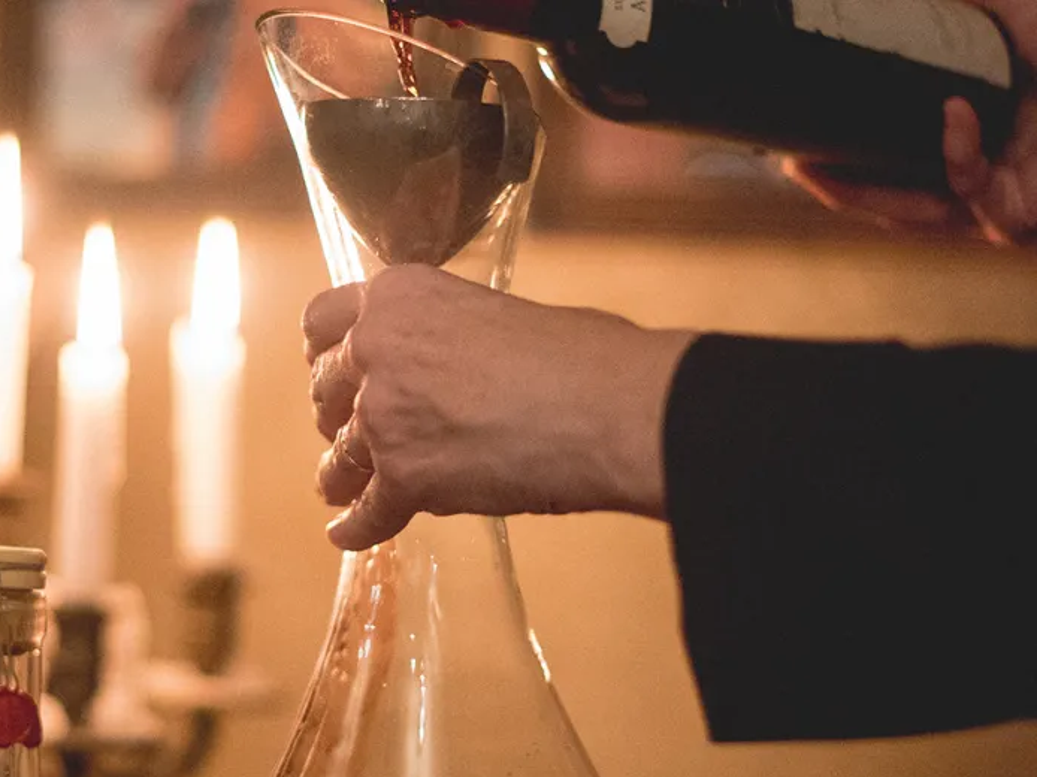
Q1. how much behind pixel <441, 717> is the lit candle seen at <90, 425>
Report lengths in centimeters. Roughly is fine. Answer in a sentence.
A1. The lit candle seen at <90, 425> sits 41 cm further back.

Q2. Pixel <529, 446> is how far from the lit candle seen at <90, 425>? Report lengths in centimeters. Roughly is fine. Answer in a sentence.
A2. They're about 46 cm apart.

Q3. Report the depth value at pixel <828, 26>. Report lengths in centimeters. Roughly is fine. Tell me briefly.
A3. Close to 84 cm.

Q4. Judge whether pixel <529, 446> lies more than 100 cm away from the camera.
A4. no

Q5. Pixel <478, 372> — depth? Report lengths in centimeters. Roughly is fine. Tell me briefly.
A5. About 75 cm from the camera.

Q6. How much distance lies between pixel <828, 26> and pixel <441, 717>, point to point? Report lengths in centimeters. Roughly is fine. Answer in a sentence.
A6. The distance is about 30 cm.

